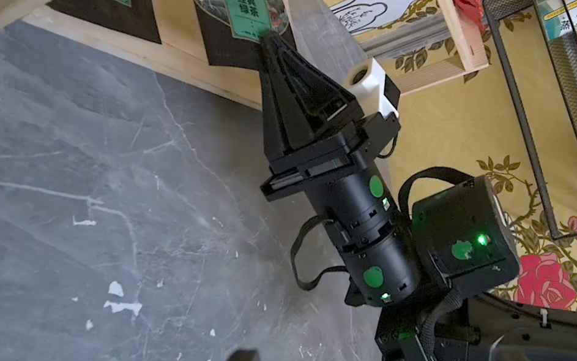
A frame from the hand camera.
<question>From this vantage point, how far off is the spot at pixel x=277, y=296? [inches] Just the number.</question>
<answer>15</answer>
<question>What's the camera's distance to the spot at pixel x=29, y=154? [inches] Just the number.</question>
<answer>9</answer>
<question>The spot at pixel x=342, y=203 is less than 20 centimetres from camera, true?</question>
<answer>Nope</answer>
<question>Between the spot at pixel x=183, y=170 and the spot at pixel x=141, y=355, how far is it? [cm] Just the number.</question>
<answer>12</answer>
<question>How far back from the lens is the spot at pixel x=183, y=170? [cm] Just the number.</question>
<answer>33</answer>
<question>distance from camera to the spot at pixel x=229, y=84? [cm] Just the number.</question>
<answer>36</answer>
